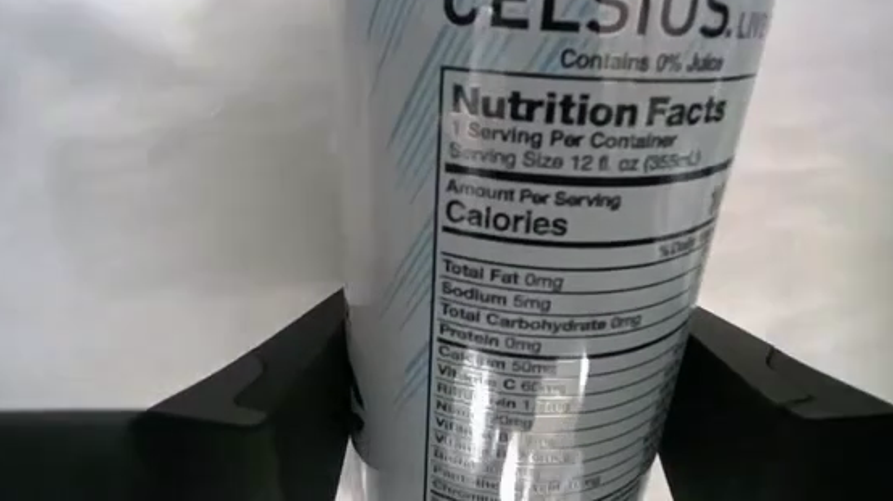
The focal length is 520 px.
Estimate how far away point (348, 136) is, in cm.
7.1
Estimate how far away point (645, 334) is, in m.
0.07
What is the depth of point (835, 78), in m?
0.14
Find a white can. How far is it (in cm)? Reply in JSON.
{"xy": [560, 195], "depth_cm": 6.0}
